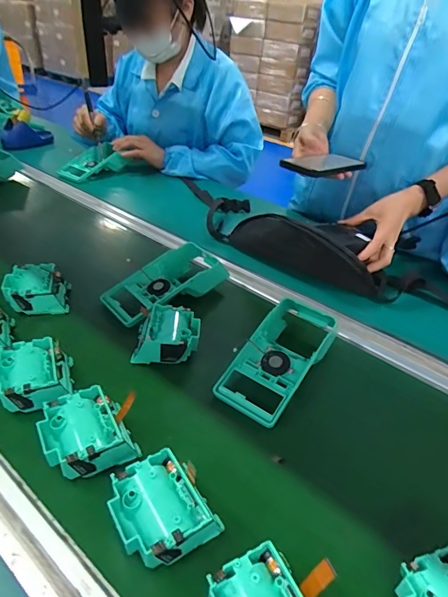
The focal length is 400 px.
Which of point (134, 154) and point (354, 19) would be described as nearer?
point (354, 19)

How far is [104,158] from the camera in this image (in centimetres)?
103.3

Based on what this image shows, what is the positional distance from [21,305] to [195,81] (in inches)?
30.61

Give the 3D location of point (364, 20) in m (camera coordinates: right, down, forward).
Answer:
(0.242, -0.478, 0.693)

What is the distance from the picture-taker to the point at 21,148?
1.173m

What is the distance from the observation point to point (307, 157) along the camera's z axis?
726mm

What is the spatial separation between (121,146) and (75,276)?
352mm

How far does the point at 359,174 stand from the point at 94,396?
2.023ft

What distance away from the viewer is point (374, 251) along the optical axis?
2.112ft

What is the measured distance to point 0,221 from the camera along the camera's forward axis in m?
0.820

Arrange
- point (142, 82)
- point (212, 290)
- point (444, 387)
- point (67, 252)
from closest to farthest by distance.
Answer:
point (444, 387)
point (212, 290)
point (67, 252)
point (142, 82)

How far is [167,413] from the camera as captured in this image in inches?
18.04

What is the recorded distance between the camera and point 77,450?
353 mm

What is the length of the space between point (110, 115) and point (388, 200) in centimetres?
86.5

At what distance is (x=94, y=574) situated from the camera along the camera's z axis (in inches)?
12.19

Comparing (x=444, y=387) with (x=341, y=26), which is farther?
(x=341, y=26)

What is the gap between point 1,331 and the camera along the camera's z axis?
1.655 feet

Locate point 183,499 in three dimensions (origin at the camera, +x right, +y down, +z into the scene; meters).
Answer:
(-0.033, 0.163, 0.326)

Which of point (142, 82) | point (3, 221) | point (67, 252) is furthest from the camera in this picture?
point (142, 82)

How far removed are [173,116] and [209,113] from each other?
0.354 feet

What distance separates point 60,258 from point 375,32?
783mm

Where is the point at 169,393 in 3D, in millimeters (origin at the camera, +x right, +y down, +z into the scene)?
(-66, 115, 488)

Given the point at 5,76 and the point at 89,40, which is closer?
the point at 89,40
